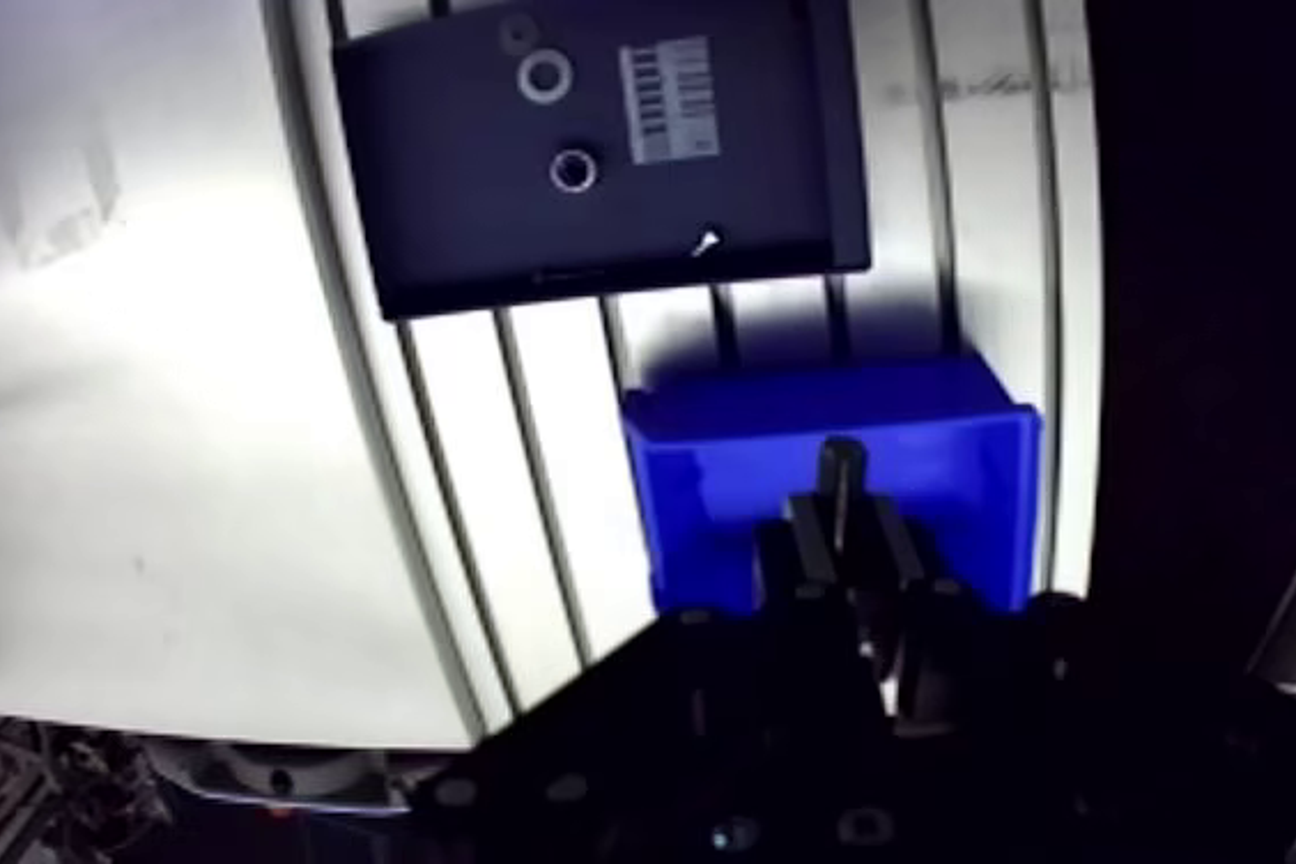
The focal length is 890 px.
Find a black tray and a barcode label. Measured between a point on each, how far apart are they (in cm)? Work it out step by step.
Black tray: pixel (449, 217), depth ≈ 37.1 cm
Barcode label: pixel (669, 97), depth ≈ 34.1 cm
Gap across the image ≈ 10.6 cm
Depth gap = 37.1 - 34.1 = 3.0 cm
Straight-line distance = √(gap across the image² + depth gap²) = √(10.6² + 3.0²) = 11.0 cm
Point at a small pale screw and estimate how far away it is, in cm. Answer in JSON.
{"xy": [708, 237], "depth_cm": 35.8}
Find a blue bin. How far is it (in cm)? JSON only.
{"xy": [722, 483], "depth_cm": 41.9}
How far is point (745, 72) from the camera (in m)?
0.335
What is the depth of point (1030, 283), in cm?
36.7
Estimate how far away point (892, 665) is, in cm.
14.3
